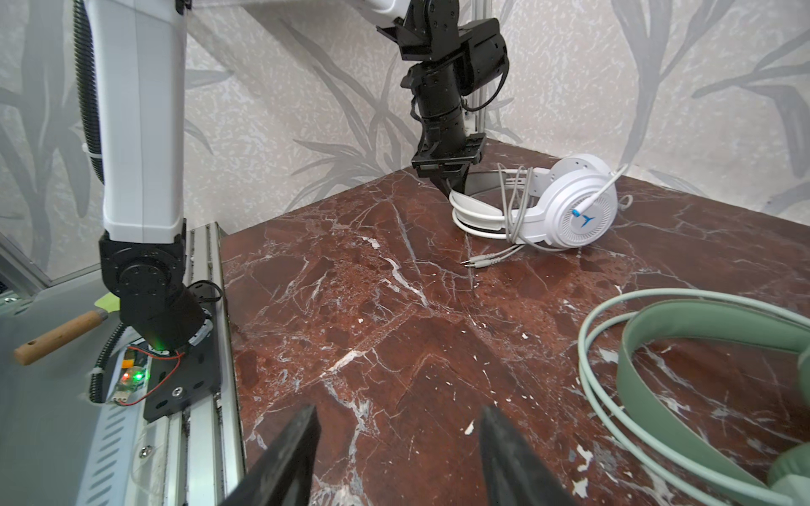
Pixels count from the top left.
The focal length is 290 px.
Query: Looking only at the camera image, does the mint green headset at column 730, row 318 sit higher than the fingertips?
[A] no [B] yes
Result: B
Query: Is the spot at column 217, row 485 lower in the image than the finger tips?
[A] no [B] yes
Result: B
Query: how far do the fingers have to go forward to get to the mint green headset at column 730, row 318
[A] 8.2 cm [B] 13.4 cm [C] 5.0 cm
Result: B
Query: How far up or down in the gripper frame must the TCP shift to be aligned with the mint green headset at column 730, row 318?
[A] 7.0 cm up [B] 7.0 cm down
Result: B
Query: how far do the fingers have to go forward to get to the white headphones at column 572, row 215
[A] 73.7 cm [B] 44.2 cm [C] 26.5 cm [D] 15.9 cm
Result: C
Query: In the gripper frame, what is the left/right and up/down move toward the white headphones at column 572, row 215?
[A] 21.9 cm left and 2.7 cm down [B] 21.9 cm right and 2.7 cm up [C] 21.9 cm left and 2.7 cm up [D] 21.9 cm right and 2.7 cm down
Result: D
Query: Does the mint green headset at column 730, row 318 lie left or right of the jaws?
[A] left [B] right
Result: B
